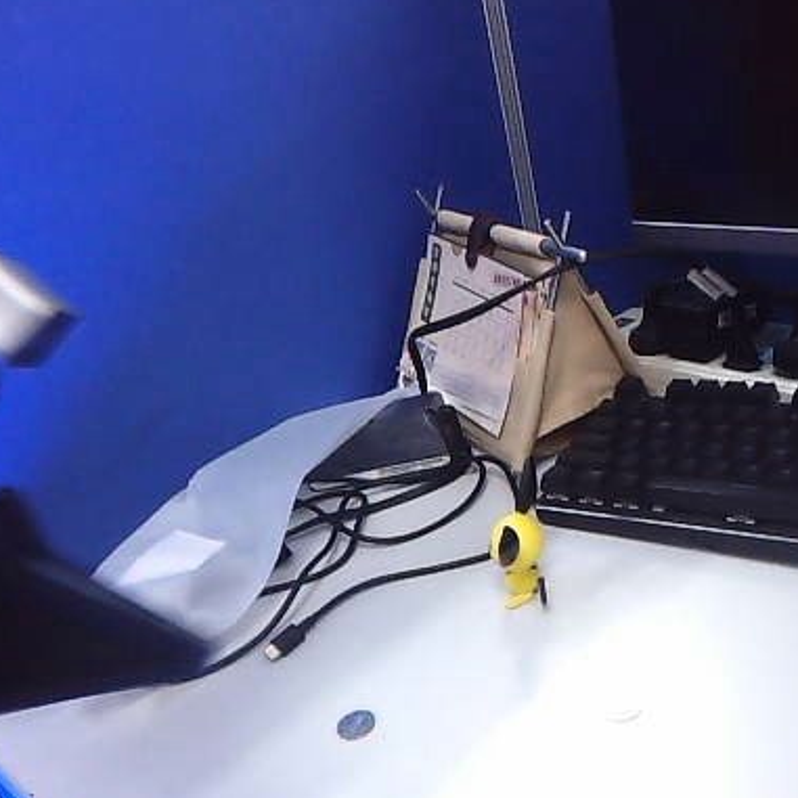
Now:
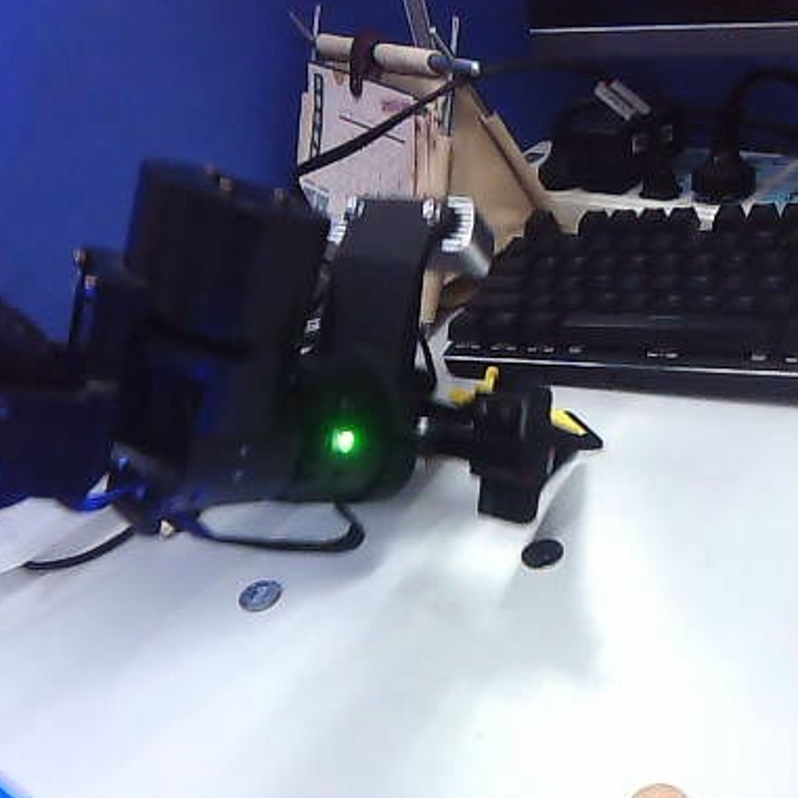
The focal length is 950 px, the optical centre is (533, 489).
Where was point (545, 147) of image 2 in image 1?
[637, 314]
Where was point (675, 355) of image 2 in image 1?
[753, 521]
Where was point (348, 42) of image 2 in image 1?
[468, 221]
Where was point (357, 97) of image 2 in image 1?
[471, 268]
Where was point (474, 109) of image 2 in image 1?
[577, 288]
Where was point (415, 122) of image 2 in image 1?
[524, 296]
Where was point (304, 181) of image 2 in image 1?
[418, 339]
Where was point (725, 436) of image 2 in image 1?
out of view
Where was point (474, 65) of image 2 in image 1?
[581, 253]
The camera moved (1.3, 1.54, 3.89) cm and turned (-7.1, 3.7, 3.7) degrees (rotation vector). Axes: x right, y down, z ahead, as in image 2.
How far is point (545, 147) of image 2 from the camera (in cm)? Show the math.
In image 1: (637, 314)
Lens distortion: small
With the camera's turn undone = (637, 314) rotated by (7.1, -3.7, -3.7) degrees = (562, 185)
Shift in y = 185 − 147 = 38 px
Pixels from centre = 185 − 489 = -304 px
Depth = (focal length × move down − pixels from centre × move ahead) ÷ shift = (950 × 1.54 − (-304) × 3.89) ÷ 38 = (1463 − (-1182.56)) ÷ 38 = 2645.56 ÷ 38 = 69.6 cm
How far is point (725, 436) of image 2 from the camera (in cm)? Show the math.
In image 1: out of view, so can't triangulate
Estimated depth ≈ 45.9 cm
